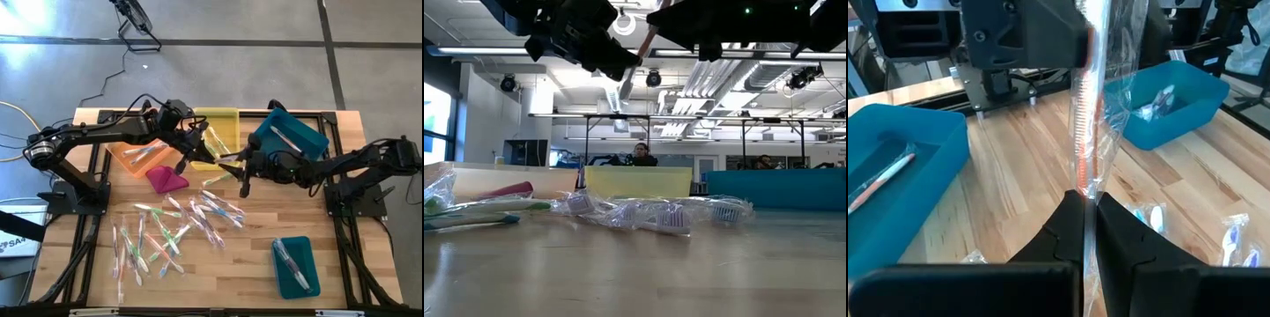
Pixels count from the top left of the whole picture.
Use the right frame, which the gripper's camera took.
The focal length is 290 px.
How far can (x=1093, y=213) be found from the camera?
0.296 ft

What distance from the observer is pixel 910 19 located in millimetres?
153

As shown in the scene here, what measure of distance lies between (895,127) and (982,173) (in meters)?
0.176

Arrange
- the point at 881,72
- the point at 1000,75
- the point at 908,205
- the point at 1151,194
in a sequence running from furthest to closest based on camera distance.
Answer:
the point at 881,72 → the point at 1000,75 → the point at 1151,194 → the point at 908,205

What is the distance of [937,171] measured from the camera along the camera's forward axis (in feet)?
1.245

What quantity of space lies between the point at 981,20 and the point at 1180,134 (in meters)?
0.416

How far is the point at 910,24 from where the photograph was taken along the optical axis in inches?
6.08

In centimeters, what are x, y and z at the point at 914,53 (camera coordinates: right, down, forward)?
(-8.3, -6.0, 16.3)

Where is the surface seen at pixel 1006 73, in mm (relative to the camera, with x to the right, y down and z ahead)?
(-99, -162, 544)

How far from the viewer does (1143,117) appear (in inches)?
16.36

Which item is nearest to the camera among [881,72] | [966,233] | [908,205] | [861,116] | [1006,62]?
[1006,62]

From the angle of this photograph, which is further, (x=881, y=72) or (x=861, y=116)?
(x=881, y=72)

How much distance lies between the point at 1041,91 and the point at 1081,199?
1.680 ft

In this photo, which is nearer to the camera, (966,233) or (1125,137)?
(966,233)

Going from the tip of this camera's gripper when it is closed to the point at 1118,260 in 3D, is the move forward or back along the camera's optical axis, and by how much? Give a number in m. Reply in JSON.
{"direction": "back", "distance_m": 0.042}

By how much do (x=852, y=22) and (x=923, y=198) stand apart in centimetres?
127.5

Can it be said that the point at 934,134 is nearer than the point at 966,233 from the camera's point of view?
No

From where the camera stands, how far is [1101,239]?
81 millimetres

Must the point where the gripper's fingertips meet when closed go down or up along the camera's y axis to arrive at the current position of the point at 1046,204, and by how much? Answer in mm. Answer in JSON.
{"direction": "down", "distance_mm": 43}

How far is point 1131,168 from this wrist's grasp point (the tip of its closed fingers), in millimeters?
337

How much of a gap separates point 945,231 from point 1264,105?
254.6 cm

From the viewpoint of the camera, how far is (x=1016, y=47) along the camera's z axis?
0.130 metres

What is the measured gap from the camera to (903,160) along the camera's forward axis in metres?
0.441

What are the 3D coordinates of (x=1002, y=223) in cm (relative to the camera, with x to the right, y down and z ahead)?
(-7.3, 8.5, 36.8)

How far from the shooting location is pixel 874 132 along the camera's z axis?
1.548 feet

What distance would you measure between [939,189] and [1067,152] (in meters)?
0.200

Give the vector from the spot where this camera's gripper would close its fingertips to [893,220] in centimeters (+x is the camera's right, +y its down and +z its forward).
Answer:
(-19.2, 4.8, 19.9)
